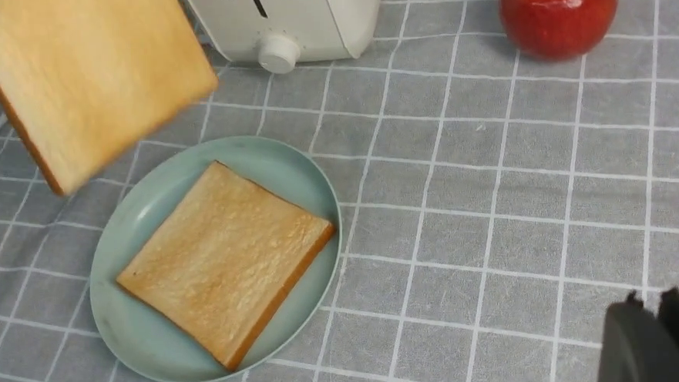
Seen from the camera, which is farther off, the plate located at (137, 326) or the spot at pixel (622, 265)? The plate located at (137, 326) sits farther back.
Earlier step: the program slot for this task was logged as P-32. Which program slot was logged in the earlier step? The program slot logged was P-32.
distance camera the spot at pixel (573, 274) 0.432m from the camera.
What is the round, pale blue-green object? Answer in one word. Plate
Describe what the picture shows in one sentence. A slice of bread lies on a plate on a grey checked cloth, with another slice held above the cloth, part of a white appliance and a red round object nearby.
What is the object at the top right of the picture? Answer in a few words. A shiny red round object
